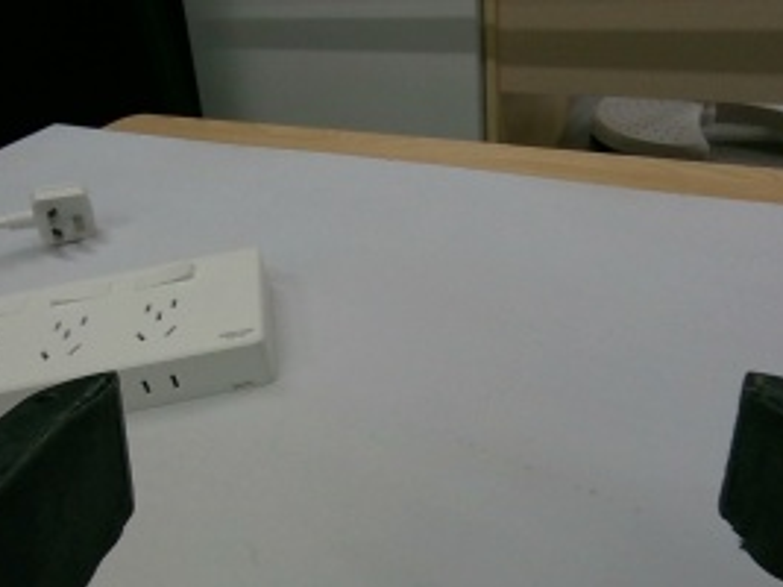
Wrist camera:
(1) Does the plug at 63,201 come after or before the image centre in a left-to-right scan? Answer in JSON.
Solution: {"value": "before"}
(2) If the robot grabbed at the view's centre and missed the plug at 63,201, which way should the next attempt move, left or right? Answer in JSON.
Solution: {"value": "left"}
